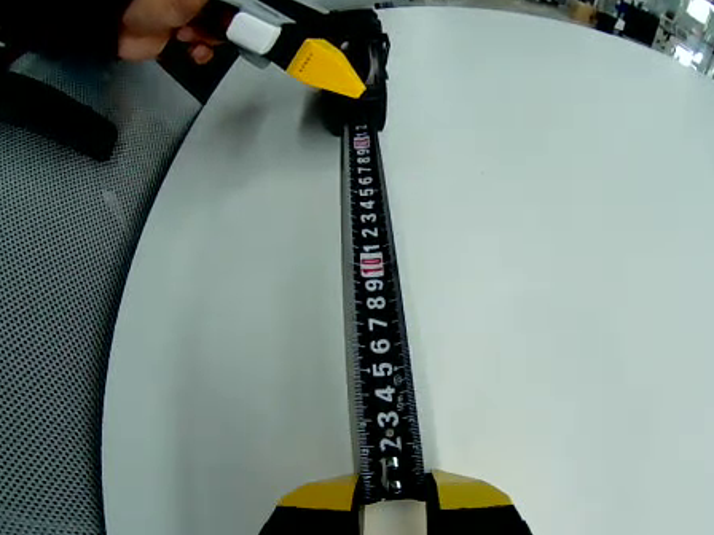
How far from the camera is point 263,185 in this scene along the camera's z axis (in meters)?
0.22

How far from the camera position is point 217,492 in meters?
0.12

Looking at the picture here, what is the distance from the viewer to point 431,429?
12.6cm

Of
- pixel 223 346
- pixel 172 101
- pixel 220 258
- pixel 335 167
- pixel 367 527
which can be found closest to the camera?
pixel 367 527

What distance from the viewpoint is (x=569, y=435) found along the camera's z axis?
0.11 meters

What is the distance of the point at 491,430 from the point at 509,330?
0.157ft

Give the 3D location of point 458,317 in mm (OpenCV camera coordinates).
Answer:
(47, 23, 152)

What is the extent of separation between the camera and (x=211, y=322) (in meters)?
0.17

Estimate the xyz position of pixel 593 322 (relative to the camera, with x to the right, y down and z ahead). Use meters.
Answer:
(0.119, 0.024, 0.139)

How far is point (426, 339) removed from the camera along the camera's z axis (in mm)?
148

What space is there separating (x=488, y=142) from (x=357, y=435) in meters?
0.21

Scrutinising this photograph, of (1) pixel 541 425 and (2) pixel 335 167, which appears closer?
(1) pixel 541 425

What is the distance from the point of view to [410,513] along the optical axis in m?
0.11

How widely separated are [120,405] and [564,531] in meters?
0.24

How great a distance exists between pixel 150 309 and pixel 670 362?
30.5cm

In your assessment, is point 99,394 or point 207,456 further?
point 99,394

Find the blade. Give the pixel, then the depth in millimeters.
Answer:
(375, 277), 145 millimeters

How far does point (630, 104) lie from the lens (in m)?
0.26
